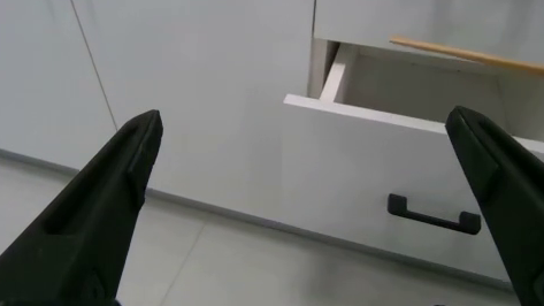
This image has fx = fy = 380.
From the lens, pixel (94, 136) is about 77.6 centimeters away.
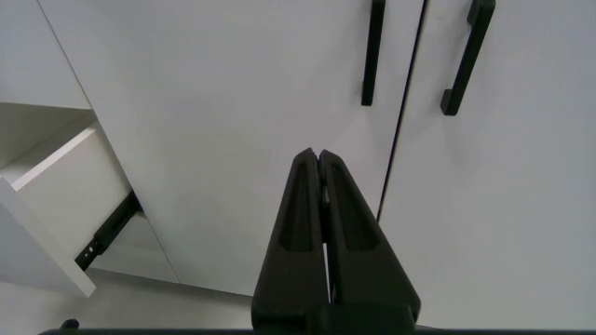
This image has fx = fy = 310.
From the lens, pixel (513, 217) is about 39.3 centimeters away.
